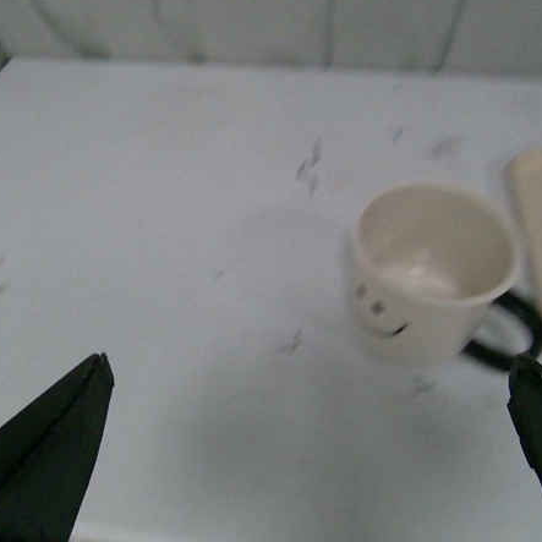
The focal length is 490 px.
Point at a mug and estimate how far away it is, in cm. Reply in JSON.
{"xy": [436, 255], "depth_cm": 35.4}
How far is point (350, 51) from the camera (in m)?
0.527
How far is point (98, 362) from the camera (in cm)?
9.5
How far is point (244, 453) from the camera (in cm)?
29.0
